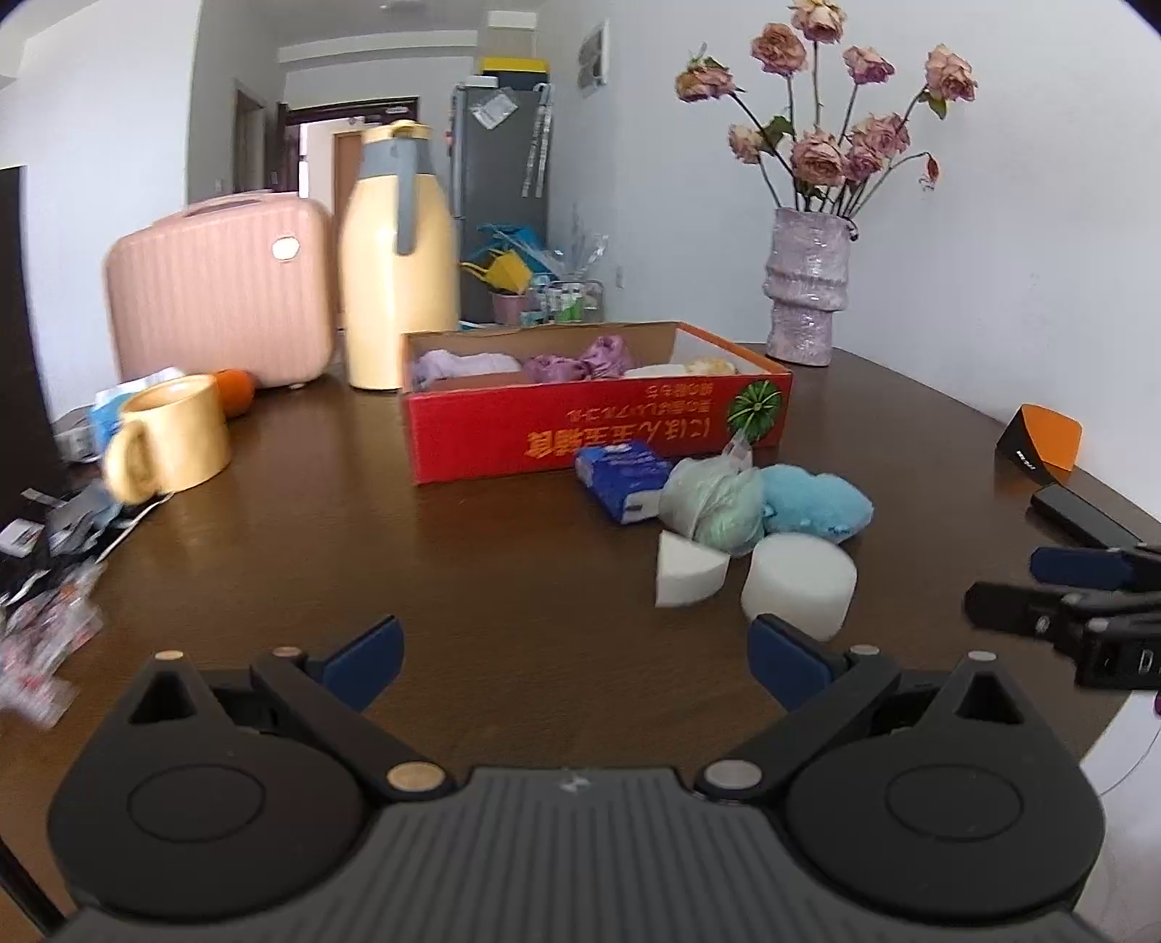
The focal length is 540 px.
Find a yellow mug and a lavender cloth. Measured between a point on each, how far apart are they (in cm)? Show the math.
Yellow mug: at (171, 443), depth ≈ 35.0 cm
Lavender cloth: at (606, 361), depth ≈ 56.0 cm
Offset across the image ≈ 37.3 cm
Depth offset = 56.0 − 35.0 = 21.0 cm
Distance = √(offset across the image² + depth offset²) = √(37.3² + 21.0²) = 42.8 cm
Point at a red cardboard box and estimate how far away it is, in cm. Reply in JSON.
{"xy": [498, 430], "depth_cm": 38.7}
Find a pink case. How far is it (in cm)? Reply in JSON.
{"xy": [227, 283], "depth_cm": 50.2}
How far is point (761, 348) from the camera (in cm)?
85.7
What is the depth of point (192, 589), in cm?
26.8
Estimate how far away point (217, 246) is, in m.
0.477
